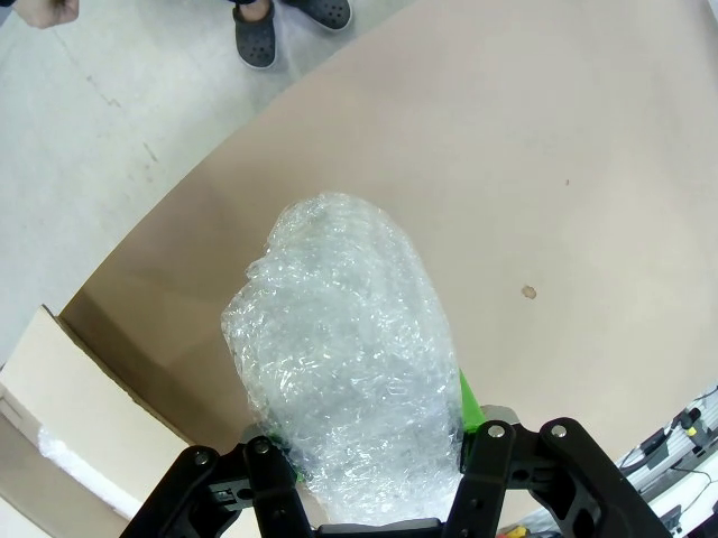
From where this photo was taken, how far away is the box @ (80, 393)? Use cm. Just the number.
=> 21.7
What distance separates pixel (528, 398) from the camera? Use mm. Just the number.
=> 378
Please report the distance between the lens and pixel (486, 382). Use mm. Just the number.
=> 365
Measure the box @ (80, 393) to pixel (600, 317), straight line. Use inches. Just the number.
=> 17.3
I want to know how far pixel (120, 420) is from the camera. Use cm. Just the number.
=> 22.6
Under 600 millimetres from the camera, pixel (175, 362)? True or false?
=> True.
